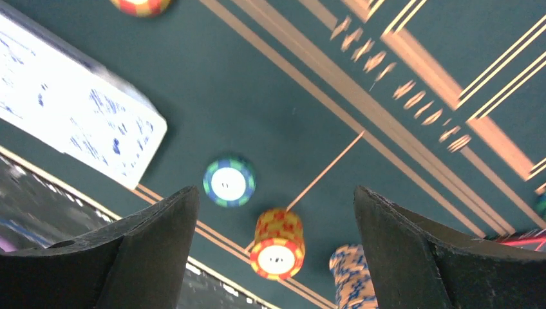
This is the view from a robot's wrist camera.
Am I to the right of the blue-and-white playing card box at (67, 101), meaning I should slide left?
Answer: Yep
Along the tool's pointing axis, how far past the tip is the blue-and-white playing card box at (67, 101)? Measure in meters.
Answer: 0.073 m
